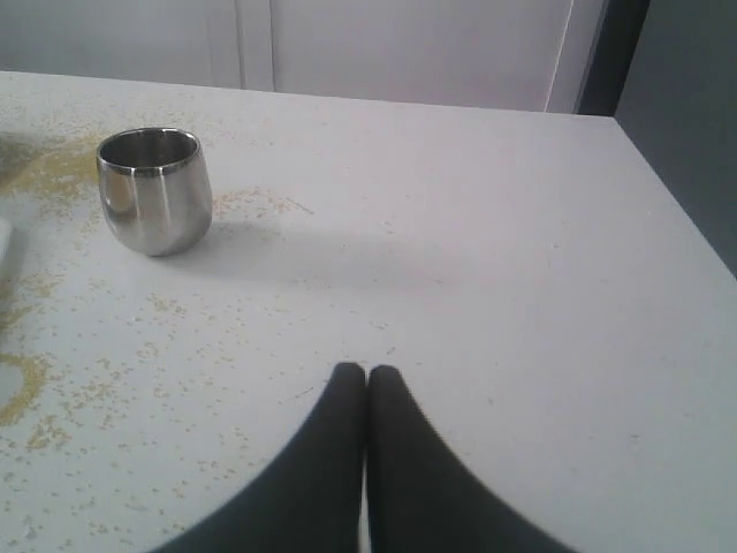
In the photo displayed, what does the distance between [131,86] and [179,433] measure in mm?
544

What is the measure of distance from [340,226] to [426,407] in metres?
0.195

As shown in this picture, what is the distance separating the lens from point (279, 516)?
0.067 m

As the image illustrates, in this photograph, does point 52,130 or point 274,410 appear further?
point 52,130

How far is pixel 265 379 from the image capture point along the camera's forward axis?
0.342 metres

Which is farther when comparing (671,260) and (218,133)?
(218,133)

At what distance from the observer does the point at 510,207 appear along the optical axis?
1.675 feet

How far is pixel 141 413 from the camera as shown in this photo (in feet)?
1.049

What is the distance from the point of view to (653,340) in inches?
14.87

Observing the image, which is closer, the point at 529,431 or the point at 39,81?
the point at 529,431

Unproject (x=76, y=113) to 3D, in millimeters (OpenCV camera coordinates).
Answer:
(-326, -158, 644)

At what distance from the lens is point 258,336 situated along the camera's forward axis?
37.0 cm

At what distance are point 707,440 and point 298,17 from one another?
85.9cm

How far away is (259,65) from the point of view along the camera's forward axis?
3.244ft

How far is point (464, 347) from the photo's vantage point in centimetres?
36.7

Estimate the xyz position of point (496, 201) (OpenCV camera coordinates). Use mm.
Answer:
(118, -49, 519)

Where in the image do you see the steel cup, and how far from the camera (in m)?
(156, 190), 0.392 m

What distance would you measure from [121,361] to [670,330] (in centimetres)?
35.7
